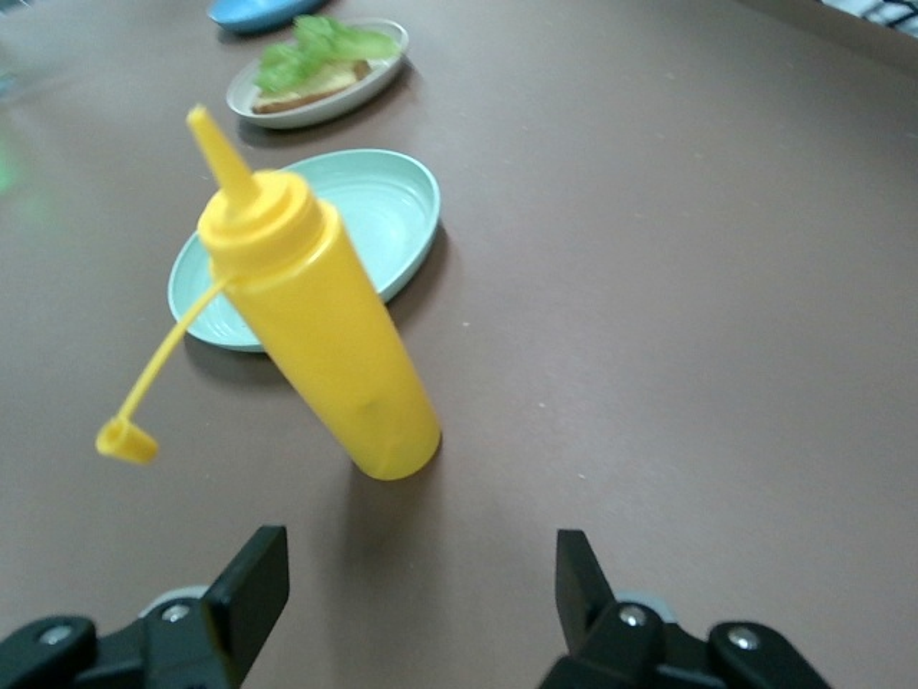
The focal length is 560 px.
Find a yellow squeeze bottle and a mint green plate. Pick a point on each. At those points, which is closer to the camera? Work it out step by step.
Yellow squeeze bottle: pixel (284, 264), depth ≈ 16.8 cm
Mint green plate: pixel (383, 193), depth ≈ 41.8 cm
Depths: 16.8 < 41.8
Answer: yellow squeeze bottle
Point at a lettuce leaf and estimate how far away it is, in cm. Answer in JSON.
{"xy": [326, 42], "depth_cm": 57.8}
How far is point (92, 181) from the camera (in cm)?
58.9
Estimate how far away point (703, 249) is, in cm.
31.8
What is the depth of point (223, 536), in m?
0.274
